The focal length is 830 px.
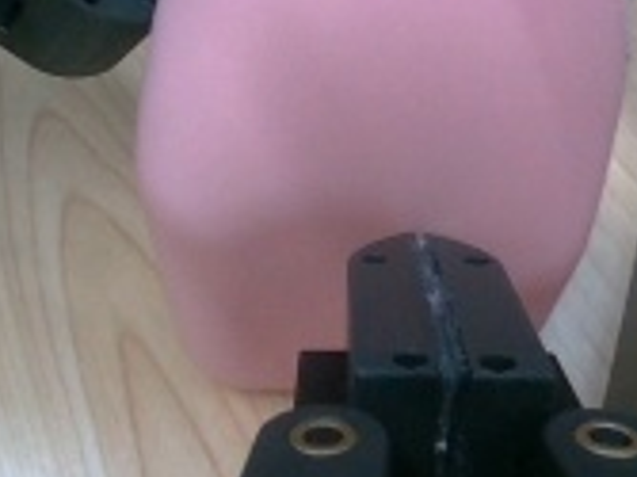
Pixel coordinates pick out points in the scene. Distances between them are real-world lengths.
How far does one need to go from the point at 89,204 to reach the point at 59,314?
0.029m

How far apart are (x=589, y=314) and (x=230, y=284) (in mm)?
92

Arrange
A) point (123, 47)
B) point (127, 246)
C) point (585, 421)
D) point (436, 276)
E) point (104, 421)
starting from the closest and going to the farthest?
point (585, 421), point (436, 276), point (123, 47), point (104, 421), point (127, 246)

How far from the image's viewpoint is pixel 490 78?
9.3cm

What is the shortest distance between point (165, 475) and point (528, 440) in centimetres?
10.0

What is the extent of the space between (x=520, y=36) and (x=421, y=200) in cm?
2.4

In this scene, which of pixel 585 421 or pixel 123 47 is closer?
pixel 585 421

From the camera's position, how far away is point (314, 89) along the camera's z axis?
0.309 feet

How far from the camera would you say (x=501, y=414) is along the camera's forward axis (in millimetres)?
77

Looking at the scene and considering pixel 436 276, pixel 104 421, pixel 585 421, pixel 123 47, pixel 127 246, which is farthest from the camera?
pixel 127 246

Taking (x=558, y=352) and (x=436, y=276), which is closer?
(x=436, y=276)

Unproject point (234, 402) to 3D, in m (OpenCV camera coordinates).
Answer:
(-0.017, 0.033, 0.168)

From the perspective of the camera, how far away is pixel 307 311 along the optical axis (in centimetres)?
13.1

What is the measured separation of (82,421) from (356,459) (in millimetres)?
110

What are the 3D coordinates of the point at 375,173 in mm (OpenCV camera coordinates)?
(7, -8, 99)

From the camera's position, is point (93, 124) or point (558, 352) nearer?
point (558, 352)

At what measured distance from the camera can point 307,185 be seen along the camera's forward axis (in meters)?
0.100

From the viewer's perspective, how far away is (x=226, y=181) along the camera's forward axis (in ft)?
0.405

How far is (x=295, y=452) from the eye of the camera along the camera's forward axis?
70mm

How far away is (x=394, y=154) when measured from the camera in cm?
9.7

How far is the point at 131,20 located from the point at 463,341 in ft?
0.250

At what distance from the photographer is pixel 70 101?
0.212 metres

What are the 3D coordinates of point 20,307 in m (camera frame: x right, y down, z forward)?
(-0.064, 0.015, 0.179)
